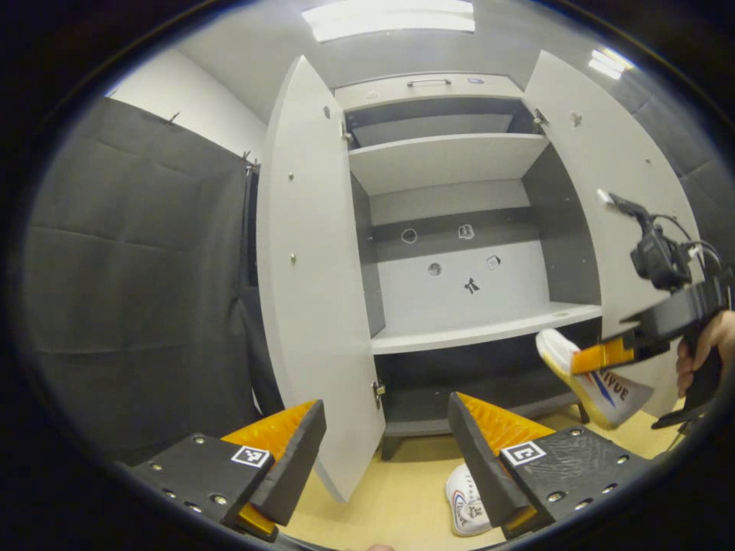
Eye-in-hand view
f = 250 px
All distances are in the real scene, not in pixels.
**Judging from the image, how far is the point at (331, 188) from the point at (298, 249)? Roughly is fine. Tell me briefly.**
Close to 18cm.

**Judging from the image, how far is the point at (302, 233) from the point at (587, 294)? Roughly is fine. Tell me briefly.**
Close to 56cm.

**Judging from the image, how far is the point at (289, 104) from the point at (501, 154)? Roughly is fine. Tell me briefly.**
Close to 55cm.

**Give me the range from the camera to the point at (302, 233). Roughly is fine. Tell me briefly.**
Estimated at 26cm.

